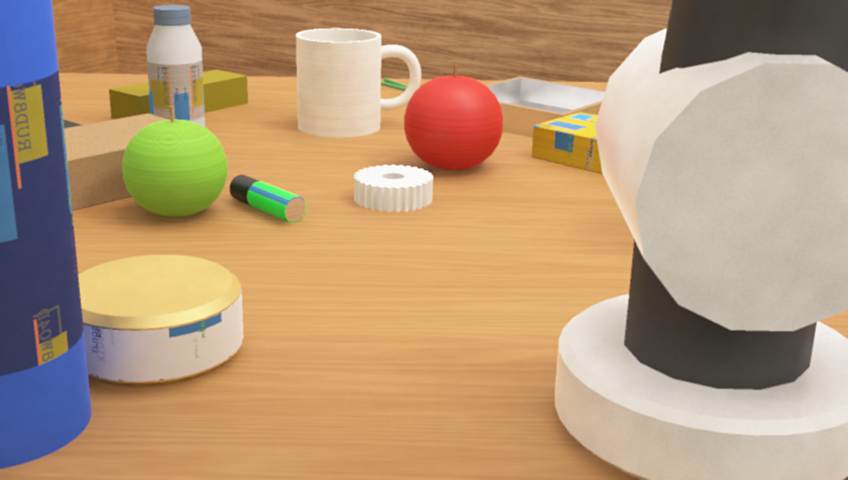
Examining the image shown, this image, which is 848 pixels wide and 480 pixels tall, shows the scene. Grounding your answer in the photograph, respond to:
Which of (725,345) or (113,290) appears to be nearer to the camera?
(725,345)

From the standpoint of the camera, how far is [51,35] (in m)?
0.392

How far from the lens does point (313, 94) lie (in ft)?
2.950

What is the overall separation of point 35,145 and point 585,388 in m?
0.232

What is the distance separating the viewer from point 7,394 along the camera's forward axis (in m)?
0.405

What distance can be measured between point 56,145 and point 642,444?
253 mm

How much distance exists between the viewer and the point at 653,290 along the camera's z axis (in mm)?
422

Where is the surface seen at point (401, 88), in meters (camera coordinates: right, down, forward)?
(-0.023, -0.157, 1.089)

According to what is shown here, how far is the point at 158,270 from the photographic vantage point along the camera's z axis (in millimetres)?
518

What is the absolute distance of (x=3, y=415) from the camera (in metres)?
0.406

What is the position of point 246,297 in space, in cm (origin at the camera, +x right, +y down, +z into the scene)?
(-9.8, 3.2, 57.7)

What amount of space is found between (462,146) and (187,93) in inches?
9.91

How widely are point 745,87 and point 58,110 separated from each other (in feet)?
0.829

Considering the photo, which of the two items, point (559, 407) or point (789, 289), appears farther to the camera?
point (559, 407)

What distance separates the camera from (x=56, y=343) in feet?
1.362

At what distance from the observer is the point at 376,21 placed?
13.324ft

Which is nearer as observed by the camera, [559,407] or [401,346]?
[559,407]
